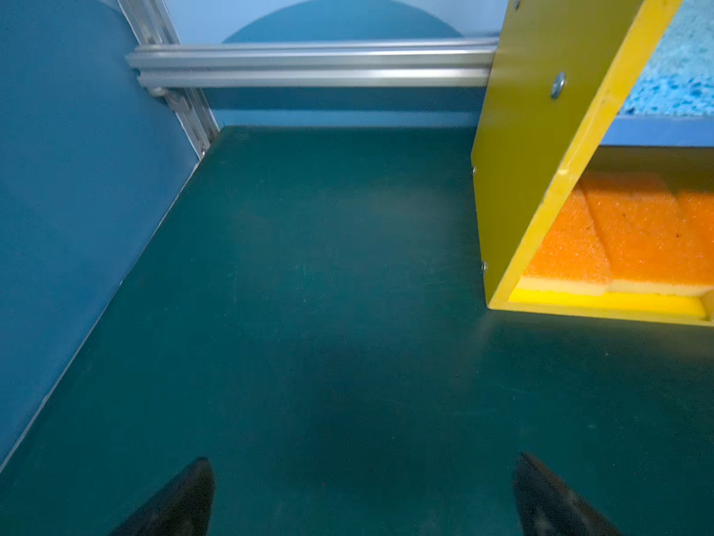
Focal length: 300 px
In the direction the gripper is pointing, how far off is the orange sponge at x=657, y=261 in centimetres?
Answer:
Roughly 14.0 cm.
Which way should the end effector shift to line up with the orange sponge at x=657, y=261, left or right?
Answer:
Right.
Based on the wrist camera, what up or down move of the end effector aligns it with the orange sponge at x=657, y=261 in centimetres?
Answer:
Up: 0.8 cm.
